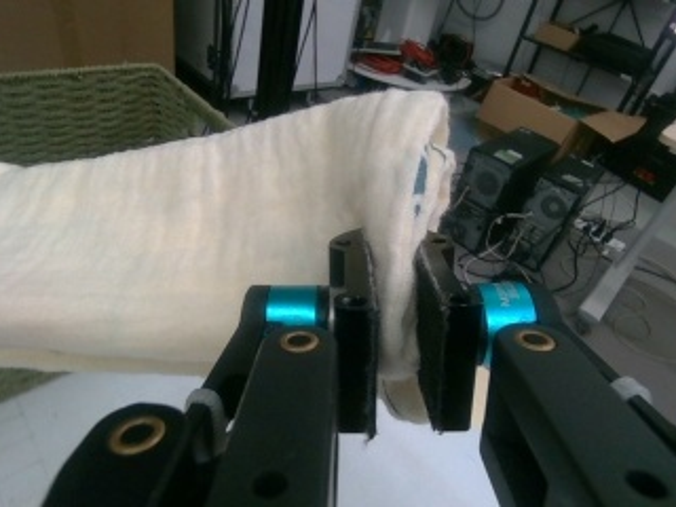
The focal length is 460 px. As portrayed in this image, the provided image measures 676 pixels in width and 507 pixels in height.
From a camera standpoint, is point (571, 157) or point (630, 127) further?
point (630, 127)

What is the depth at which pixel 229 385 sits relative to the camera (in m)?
0.066

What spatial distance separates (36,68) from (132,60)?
0.319 meters

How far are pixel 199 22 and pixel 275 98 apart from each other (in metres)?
0.995

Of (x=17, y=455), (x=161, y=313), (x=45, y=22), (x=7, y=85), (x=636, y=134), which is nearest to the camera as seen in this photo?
(x=161, y=313)

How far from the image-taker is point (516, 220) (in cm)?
161.6

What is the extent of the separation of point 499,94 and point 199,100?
235.1 cm

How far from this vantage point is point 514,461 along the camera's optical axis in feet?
0.219

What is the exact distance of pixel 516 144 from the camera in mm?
1630

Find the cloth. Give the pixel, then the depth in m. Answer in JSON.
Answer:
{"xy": [157, 254], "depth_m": 0.149}

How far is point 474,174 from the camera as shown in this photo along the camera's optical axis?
1573 millimetres

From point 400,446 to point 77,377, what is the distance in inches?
9.56

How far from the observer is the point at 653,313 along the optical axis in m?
1.621

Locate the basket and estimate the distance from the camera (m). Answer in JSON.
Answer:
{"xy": [30, 113], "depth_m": 0.451}

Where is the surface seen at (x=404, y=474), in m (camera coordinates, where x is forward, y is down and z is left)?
(0.324, 0.156, -0.047)

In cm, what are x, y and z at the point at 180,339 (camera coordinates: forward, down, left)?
(13.6, 2.5, 4.6)

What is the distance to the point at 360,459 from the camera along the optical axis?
0.325 m

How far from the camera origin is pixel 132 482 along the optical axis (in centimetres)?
4.4

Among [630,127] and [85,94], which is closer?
[85,94]
